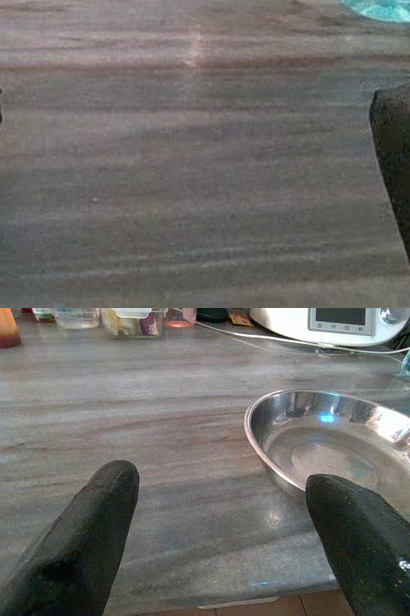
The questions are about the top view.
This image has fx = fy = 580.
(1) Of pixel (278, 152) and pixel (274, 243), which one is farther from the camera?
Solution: pixel (278, 152)
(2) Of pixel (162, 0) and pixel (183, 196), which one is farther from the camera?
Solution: pixel (162, 0)
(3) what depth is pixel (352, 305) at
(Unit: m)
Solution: 0.191
